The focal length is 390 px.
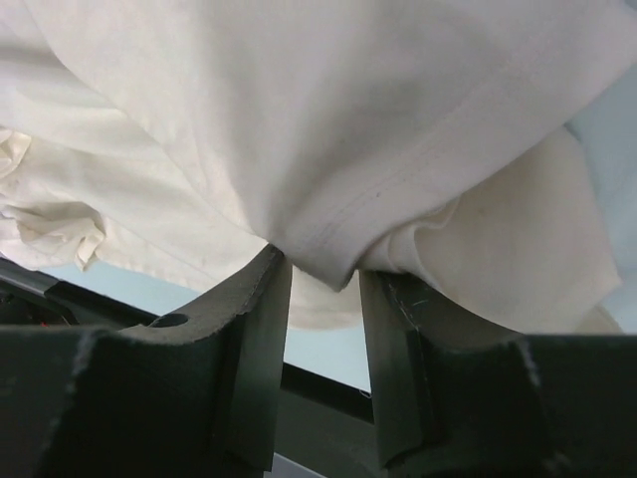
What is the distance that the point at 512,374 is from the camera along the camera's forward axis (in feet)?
0.123

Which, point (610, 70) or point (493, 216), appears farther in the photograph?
point (493, 216)

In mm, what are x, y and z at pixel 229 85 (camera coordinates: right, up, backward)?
(-32, 54, -132)

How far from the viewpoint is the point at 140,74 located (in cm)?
14.9

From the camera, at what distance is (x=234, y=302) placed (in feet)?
0.304

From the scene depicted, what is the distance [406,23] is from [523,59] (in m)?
0.033

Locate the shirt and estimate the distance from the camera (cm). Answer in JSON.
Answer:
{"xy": [348, 119], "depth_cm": 12.0}

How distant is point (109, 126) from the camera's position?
206 mm

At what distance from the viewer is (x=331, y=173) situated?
0.128m

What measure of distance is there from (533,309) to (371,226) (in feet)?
0.243

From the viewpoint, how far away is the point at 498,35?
104 mm

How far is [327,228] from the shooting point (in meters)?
0.126

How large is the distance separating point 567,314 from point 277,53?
5.42 inches

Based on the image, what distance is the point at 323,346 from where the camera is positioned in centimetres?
21.2

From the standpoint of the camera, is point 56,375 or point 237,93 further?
point 237,93

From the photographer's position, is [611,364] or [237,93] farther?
[237,93]

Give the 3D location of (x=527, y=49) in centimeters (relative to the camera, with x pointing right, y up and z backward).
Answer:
(5.5, 5.2, -10.4)

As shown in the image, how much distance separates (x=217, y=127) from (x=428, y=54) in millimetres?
75
